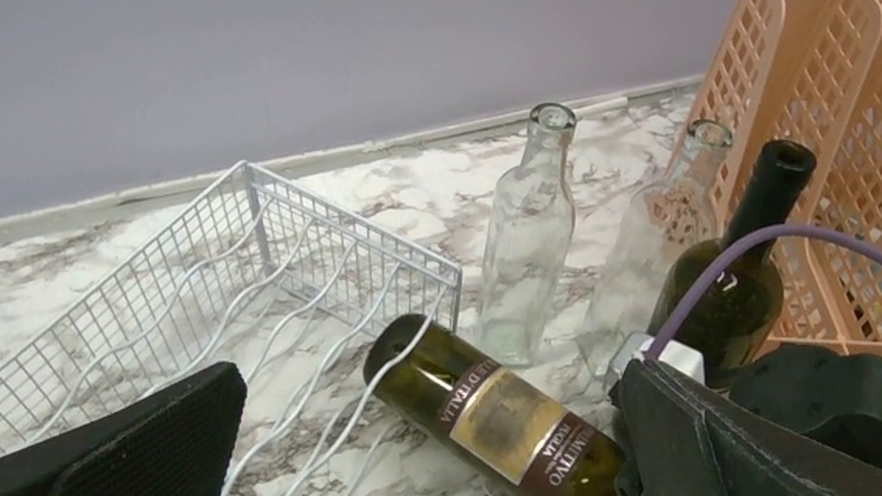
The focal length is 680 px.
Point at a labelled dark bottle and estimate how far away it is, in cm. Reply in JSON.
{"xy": [512, 433], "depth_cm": 45.4}
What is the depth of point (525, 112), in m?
0.840
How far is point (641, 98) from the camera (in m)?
0.882
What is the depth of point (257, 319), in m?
0.616
